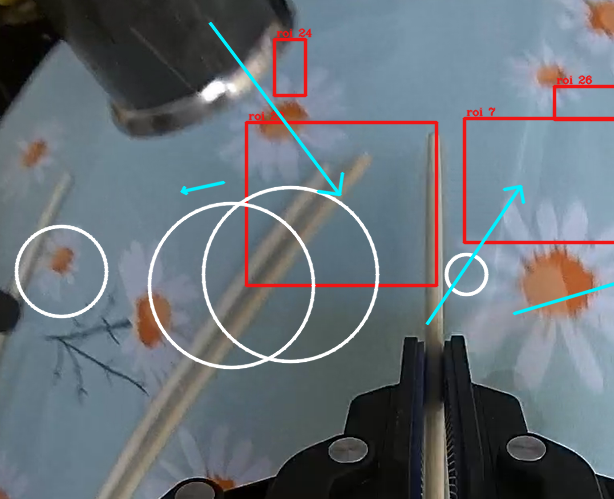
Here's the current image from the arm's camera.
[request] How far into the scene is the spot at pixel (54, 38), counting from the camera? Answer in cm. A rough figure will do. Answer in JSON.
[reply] {"estimate_cm": 43}
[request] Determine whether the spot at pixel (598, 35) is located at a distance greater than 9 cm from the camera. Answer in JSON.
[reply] {"estimate": true}
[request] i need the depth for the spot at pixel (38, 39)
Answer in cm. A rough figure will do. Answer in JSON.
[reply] {"estimate_cm": 45}
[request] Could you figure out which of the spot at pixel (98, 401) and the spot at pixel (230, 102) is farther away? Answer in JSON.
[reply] {"estimate": "spot at pixel (230, 102)"}
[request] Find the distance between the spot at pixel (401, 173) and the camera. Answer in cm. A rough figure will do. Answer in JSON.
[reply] {"estimate_cm": 18}
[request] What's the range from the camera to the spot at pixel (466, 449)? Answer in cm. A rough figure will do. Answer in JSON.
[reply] {"estimate_cm": 8}
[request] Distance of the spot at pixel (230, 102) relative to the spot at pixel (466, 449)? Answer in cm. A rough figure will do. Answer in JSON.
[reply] {"estimate_cm": 20}
